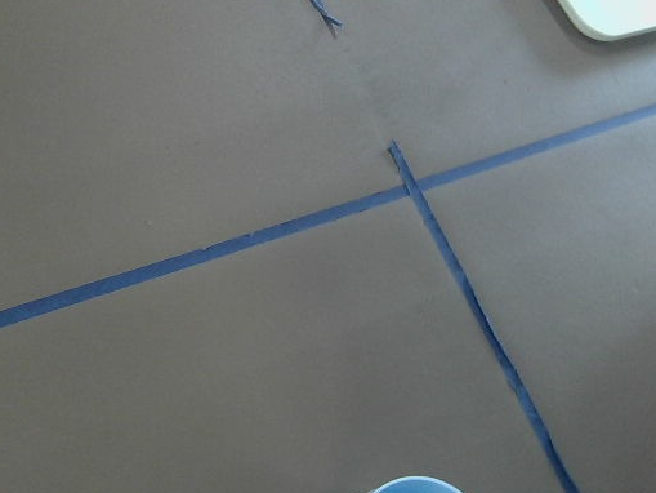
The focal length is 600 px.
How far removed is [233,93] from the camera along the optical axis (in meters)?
0.445

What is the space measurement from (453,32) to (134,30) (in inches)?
10.61

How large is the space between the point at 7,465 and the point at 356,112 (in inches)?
13.16

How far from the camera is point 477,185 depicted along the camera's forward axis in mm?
475

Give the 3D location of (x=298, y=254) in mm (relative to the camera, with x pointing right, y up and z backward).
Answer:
(-20, -6, -407)

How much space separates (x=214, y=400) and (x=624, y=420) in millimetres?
287

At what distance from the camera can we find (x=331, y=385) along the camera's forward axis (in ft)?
1.239

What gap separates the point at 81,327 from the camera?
1.141 feet

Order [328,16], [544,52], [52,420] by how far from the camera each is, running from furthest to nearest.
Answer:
1. [544,52]
2. [328,16]
3. [52,420]

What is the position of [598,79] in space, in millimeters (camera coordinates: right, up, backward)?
(246, 152, -564)

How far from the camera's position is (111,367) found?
34.4cm

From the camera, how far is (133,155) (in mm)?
402

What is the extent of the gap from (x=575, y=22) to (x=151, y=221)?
1.427ft

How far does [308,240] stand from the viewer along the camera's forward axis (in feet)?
1.356

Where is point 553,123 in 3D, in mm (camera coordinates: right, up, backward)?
(192, 105, -525)

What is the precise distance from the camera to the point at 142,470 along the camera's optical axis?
327 mm

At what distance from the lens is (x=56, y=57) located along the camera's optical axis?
1.358 feet

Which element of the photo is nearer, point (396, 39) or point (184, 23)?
point (184, 23)

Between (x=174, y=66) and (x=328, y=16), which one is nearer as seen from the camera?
(x=174, y=66)

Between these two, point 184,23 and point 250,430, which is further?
point 184,23

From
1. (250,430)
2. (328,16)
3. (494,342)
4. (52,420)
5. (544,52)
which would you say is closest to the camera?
(52,420)

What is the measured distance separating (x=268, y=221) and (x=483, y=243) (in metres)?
0.164

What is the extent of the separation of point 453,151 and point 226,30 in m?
0.201
